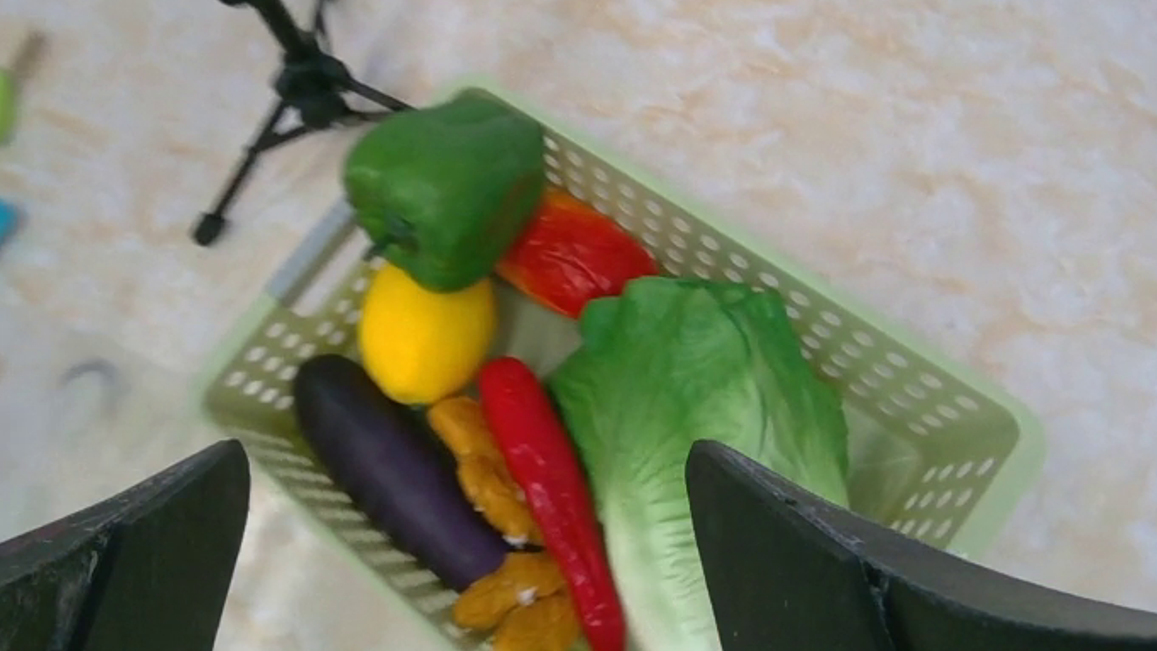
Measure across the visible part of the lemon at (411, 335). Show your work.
Real size ~ 6.4 cm
Endpoints: (358, 327), (488, 348)
Size in the image = sqrt((488 - 358)**2 + (348 - 327)**2) = 132 px
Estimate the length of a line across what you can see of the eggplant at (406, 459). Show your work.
Real size ~ 4.9 cm
Endpoints: (358, 505), (434, 434)
Size in the image = sqrt((434 - 358)**2 + (505 - 434)**2) = 104 px
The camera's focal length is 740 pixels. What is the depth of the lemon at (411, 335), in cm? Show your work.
Depth = focal length * real size / size in the image = 740 * 6.4 / 132 = 35.9 cm
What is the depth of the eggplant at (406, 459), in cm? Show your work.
Depth = focal length * real size / size in the image = 740 * 4.9 / 104 = 34.9 cm
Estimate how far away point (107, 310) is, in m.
0.450
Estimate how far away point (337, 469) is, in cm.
35.6
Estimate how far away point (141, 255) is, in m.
0.456
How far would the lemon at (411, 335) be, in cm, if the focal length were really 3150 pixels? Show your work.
Depth = focal length * real size / size in the image = 3150 * 6.4 / 132 = 152.7 cm
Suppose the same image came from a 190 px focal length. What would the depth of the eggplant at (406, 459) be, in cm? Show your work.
Depth = focal length * real size / size in the image = 190 * 4.9 / 104 = 9.0 cm
